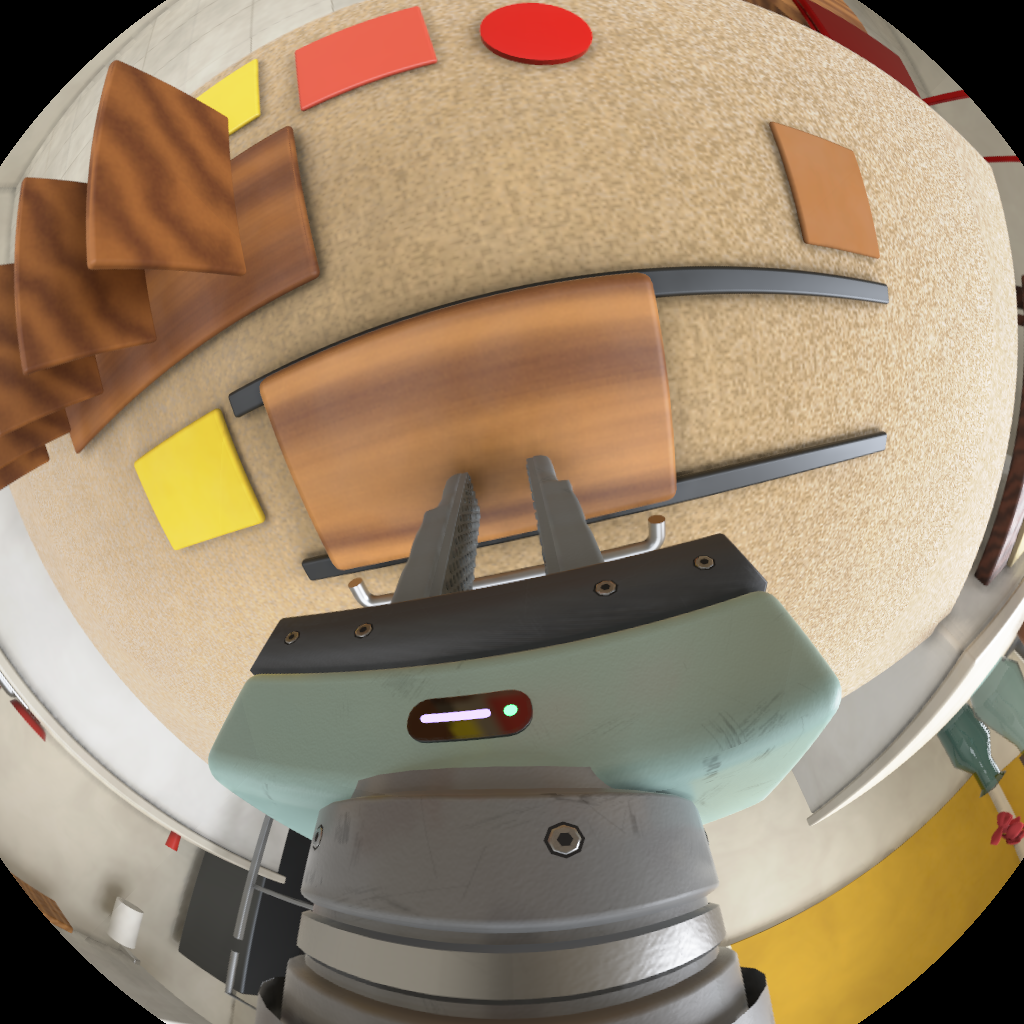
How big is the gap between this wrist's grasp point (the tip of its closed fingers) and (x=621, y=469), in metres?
0.065

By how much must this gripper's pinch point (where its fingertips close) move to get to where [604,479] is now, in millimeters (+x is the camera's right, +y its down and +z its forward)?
(55, -5, 11)

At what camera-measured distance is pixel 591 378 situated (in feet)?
0.565

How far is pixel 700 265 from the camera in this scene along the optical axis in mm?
168

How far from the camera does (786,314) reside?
0.582 feet

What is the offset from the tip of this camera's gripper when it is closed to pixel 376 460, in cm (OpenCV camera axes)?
(-6.7, -1.5, 0.2)

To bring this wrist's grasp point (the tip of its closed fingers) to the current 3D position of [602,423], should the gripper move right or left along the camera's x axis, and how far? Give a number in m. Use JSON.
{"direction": "right", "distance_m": 0.051}

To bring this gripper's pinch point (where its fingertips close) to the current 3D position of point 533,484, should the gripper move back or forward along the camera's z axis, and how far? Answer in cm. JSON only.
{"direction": "back", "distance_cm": 3.7}

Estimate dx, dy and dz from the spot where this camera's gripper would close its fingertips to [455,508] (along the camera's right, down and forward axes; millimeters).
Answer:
(-17, 11, -40)

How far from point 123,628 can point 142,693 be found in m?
0.227

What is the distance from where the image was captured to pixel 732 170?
13.4cm

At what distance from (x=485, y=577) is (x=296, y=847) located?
2.669 metres

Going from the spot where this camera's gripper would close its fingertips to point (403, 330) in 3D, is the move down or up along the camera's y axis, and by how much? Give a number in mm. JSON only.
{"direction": "up", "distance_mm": 74}

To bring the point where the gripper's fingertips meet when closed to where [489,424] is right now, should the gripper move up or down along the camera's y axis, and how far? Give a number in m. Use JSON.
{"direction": "up", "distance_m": 0.031}

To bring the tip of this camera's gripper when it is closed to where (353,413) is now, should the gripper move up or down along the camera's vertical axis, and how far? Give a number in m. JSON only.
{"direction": "up", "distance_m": 0.038}

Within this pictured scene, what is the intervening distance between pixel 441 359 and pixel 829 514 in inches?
13.22

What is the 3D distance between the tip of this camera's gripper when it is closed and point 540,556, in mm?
84

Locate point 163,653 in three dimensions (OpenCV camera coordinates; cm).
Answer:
(-46.6, 18.9, 31.6)

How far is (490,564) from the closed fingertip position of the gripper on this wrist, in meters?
0.085

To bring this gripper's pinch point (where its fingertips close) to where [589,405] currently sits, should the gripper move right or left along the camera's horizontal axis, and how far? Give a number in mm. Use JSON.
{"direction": "right", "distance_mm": 43}
